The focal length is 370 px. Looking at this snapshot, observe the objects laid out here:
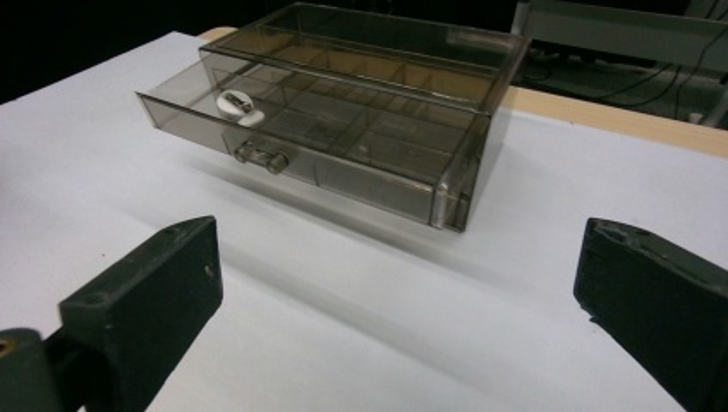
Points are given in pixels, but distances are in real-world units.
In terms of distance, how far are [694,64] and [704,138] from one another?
1400mm

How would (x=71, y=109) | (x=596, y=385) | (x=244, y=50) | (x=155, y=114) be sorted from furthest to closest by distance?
(x=71, y=109)
(x=244, y=50)
(x=155, y=114)
(x=596, y=385)

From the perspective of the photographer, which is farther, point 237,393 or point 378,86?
point 378,86

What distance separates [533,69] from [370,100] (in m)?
1.81

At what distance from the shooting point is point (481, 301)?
24.7 centimetres

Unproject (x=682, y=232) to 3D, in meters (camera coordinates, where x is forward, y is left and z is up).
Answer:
(0.281, -0.242, -0.021)

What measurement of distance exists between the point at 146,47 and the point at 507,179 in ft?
1.82

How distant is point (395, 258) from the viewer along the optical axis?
0.27 metres

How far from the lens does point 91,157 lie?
0.37 meters

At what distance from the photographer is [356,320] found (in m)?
0.24

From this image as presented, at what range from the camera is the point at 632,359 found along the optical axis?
0.22 meters

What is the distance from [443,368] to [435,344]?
15mm

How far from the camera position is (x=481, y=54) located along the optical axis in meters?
0.30

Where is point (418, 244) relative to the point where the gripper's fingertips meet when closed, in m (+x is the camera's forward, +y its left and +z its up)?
(0.170, -0.032, -0.023)

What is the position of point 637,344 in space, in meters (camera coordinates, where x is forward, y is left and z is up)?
(0.075, -0.056, -0.028)

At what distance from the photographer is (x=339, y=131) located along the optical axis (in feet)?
0.87

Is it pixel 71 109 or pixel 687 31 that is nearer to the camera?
pixel 71 109

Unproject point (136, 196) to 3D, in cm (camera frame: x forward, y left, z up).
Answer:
(32.8, 20.0, 0.8)

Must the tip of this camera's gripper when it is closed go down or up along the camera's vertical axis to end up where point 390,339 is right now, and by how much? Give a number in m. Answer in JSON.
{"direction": "down", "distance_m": 0.076}

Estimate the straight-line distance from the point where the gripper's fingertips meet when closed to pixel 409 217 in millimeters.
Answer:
92

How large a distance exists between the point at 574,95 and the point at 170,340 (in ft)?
6.12

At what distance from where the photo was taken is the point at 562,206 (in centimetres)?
30.3

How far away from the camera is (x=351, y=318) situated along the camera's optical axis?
241mm

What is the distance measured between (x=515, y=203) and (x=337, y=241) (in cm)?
15.0

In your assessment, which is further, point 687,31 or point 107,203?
point 687,31

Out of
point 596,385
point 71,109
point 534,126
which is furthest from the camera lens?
point 71,109

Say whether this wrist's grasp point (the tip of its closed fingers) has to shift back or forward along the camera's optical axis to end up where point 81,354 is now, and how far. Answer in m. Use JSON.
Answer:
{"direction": "back", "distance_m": 0.056}
